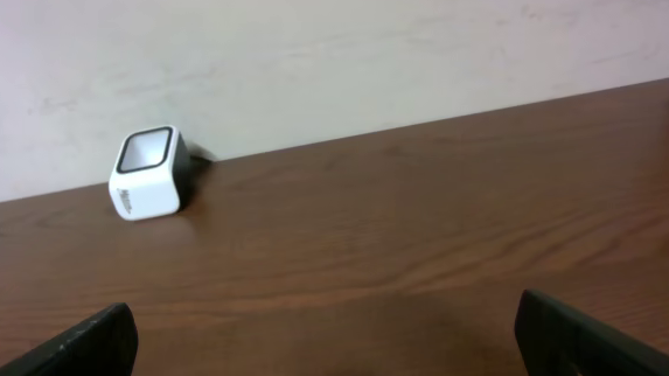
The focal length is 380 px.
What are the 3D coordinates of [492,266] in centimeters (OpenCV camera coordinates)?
(13.1, 6.6, 32.1)

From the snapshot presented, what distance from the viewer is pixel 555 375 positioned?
84mm

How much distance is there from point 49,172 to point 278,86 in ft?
1.373

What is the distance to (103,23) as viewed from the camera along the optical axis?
1.681 feet

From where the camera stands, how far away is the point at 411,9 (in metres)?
0.528

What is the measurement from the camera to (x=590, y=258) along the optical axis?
31.1cm

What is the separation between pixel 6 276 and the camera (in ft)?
1.424

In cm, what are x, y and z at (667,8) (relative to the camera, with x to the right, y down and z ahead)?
(46.1, -24.9, 54.9)

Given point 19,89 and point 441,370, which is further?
point 19,89

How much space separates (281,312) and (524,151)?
354mm

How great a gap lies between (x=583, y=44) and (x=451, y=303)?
1.590 ft

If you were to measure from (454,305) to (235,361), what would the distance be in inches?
6.81

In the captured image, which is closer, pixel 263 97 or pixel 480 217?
pixel 480 217

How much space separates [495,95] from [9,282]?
697 millimetres

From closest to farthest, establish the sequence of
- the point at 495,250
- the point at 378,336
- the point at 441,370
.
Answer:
the point at 441,370 → the point at 378,336 → the point at 495,250

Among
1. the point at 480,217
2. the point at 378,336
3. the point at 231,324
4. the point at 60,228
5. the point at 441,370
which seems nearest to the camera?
the point at 441,370

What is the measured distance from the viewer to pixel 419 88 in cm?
58.0

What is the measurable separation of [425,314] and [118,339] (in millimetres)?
245

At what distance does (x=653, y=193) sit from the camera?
368mm

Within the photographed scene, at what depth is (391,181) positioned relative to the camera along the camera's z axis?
1.528 ft

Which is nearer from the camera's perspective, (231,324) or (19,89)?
(231,324)

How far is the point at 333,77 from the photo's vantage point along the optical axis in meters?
0.565

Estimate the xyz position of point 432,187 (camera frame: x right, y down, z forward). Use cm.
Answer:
(11.2, -0.1, 44.0)
